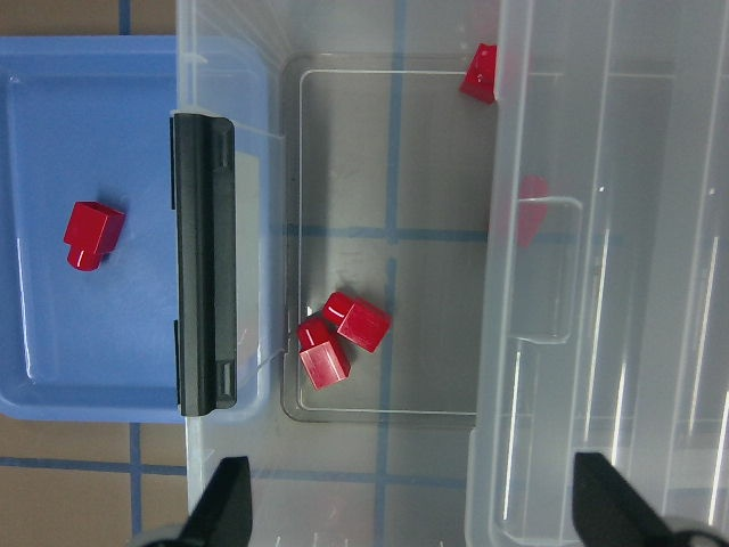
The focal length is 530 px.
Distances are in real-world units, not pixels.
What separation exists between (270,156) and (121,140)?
0.456 ft

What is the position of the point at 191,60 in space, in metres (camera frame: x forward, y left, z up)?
(0.286, 0.095, 0.116)

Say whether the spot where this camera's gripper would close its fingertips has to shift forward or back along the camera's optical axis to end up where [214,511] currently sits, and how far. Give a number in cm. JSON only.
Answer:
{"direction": "back", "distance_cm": 4.4}

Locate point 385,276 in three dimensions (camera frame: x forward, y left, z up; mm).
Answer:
(470, -16, -1)

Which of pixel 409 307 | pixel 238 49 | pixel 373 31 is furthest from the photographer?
pixel 409 307

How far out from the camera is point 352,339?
17.21 inches

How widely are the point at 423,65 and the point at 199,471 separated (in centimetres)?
35.2

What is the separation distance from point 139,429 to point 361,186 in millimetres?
309

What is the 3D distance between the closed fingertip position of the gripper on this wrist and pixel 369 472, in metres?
0.36

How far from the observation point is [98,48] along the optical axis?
0.43 metres

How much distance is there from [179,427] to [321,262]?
8.21 inches

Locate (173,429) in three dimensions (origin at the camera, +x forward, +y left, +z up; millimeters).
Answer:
(498, 183, -145)

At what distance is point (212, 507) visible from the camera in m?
0.12

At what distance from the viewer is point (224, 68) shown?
0.33 meters

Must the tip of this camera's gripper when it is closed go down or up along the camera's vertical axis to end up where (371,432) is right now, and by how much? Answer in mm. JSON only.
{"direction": "down", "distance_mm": 88}

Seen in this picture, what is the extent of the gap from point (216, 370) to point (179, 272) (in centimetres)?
6.3

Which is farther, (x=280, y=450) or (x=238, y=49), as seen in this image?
(x=280, y=450)

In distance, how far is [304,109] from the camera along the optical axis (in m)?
0.45

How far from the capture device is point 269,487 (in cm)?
50.2

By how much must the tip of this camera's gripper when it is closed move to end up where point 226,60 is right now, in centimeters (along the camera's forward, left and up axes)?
(16.6, 10.0, 19.0)

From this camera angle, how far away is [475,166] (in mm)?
454

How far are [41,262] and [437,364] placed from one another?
37.2cm

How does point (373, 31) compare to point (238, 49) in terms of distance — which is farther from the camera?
point (373, 31)

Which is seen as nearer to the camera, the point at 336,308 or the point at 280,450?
the point at 336,308

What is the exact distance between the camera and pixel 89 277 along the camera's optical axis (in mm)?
480

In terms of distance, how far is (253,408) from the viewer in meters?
0.42

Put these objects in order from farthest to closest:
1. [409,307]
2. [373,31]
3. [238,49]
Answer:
[409,307]
[373,31]
[238,49]
